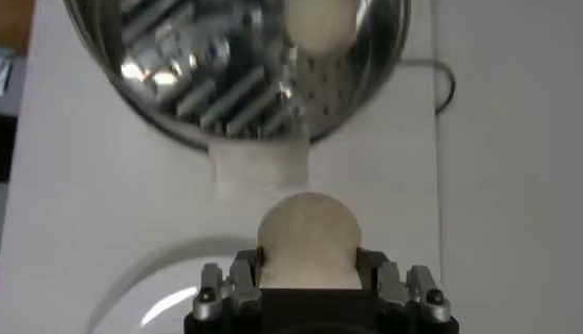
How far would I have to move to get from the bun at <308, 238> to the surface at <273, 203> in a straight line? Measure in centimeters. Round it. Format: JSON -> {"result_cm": 27}
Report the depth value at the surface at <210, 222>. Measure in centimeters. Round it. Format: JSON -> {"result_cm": 47}
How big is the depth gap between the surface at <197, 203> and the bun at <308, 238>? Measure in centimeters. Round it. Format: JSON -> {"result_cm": 25}
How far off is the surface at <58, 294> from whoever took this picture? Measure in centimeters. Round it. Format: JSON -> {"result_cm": 42}
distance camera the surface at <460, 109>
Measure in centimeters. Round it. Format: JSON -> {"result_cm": 59}
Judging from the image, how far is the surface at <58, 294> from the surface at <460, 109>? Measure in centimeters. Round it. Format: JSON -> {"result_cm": 66}
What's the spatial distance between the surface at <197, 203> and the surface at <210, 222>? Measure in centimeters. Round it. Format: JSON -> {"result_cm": 3}
